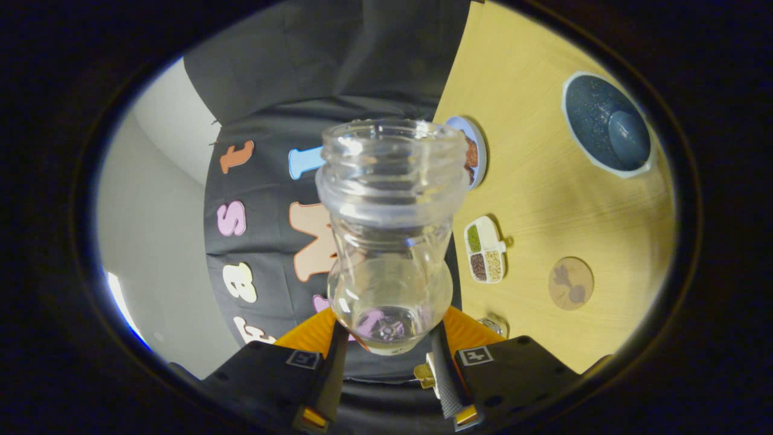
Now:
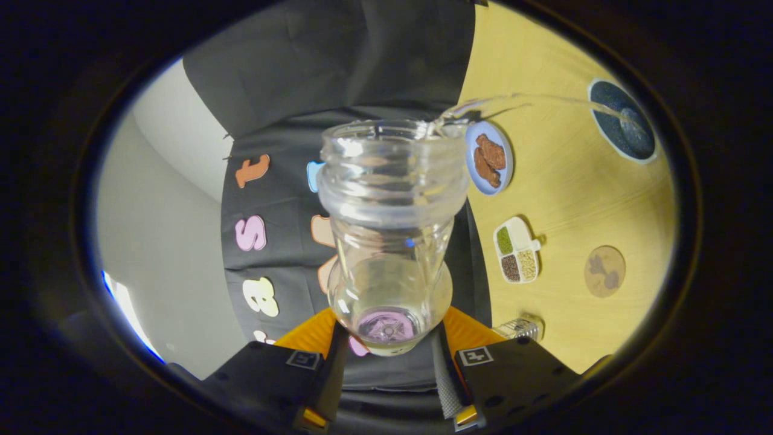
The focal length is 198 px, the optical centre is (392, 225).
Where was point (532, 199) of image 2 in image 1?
[503, 199]
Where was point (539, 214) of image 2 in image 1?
[508, 216]
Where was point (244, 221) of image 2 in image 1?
[225, 206]
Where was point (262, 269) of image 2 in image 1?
[241, 254]
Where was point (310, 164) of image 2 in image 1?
[292, 151]
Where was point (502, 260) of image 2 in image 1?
[471, 257]
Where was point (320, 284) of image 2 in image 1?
[296, 271]
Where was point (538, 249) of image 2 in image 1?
[505, 251]
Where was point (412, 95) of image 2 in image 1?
[401, 87]
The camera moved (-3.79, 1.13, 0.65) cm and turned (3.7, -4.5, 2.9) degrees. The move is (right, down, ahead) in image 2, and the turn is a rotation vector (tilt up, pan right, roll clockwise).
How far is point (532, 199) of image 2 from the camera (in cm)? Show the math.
Match in image 1: (503, 199)
Lens distortion: too large to triangulate
Estimated depth ≈ 30.3 cm
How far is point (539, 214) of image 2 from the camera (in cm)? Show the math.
Match in image 1: (508, 216)
Lens distortion: too large to triangulate
Estimated depth ≈ 29.1 cm
